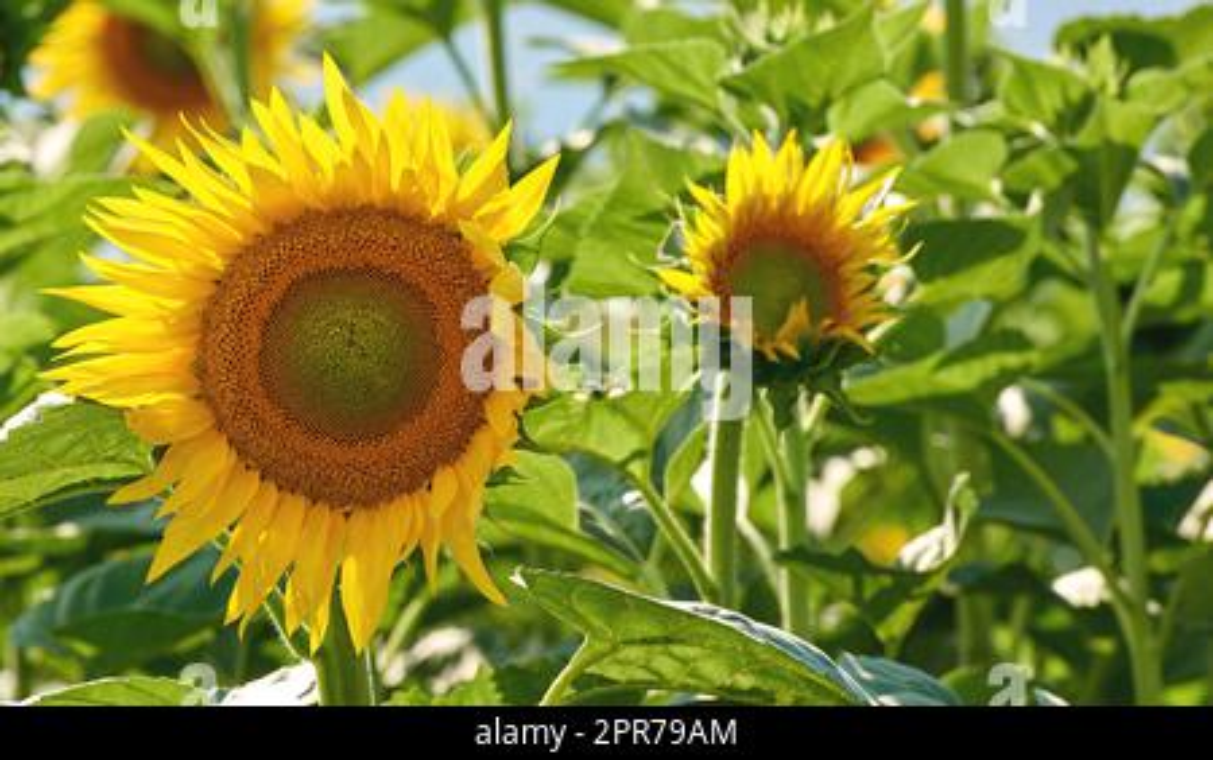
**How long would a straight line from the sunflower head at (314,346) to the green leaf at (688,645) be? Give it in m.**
0.2

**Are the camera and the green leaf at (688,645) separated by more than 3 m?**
no

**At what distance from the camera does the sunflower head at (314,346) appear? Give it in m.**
1.7

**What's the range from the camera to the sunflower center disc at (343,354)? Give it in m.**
1.7

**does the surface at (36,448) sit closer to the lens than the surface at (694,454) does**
yes

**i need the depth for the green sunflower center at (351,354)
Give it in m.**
1.7

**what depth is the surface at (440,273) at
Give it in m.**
1.7

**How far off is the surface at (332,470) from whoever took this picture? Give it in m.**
1.7

